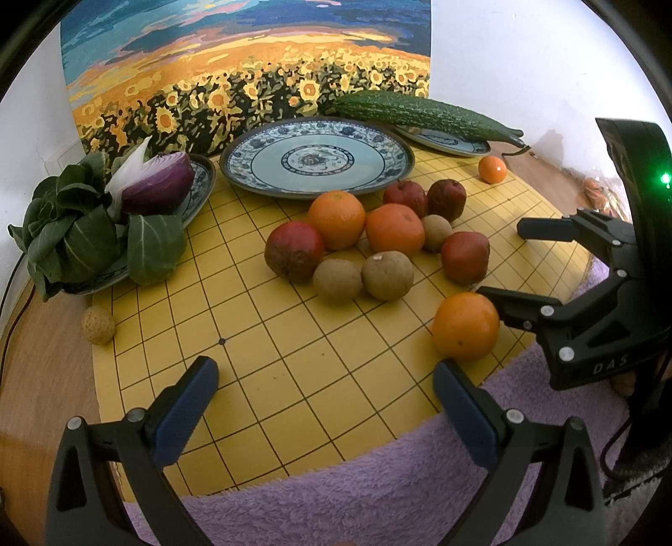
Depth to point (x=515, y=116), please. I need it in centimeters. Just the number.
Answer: 29.4
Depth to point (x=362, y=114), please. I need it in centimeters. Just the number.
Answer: 24.0
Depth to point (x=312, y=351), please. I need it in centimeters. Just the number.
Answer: 12.0
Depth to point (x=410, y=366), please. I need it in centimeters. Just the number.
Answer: 11.4
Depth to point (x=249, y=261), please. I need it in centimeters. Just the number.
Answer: 15.2
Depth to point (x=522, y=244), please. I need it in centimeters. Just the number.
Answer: 16.7
